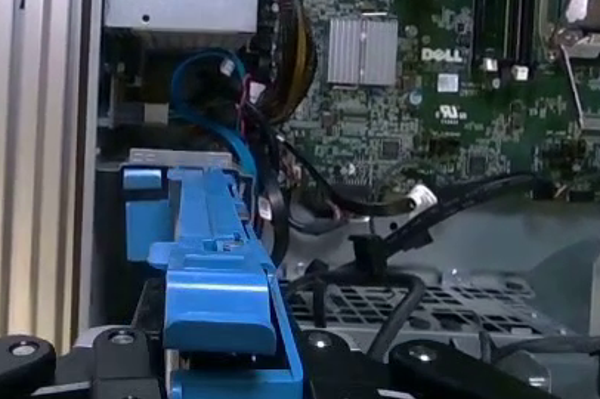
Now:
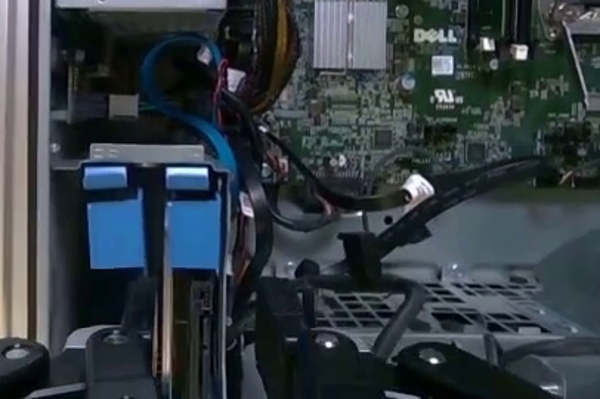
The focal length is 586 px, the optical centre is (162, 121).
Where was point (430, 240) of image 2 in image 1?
[432, 245]
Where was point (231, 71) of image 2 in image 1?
[253, 84]
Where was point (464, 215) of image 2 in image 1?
[464, 223]
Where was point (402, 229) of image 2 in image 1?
[406, 234]
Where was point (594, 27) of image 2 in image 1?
[591, 51]
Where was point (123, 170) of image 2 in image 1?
[158, 173]
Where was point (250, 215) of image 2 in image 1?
[267, 217]
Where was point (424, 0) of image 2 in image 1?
[433, 22]
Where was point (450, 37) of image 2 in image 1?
[455, 57]
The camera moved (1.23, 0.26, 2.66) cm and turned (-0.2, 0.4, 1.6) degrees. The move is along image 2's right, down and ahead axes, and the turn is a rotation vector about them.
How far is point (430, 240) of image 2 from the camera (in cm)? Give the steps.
In image 1: (432, 245)
Lens distortion: small
Without the rotation = (432, 245) rotated by (0.2, -0.4, -1.6) degrees = (430, 235)
Shift in y = 235 − 240 = -5 px, too small to triangulate
Depth by eye ≈ 37.1 cm
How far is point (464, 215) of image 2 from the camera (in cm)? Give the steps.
In image 1: (464, 223)
Lens distortion: small
Without the rotation = (464, 223) rotated by (0.2, -0.4, -1.6) degrees = (461, 212)
Shift in x = 461 − 464 = -3 px, too small to triangulate
Depth by eye ≈ 37.1 cm
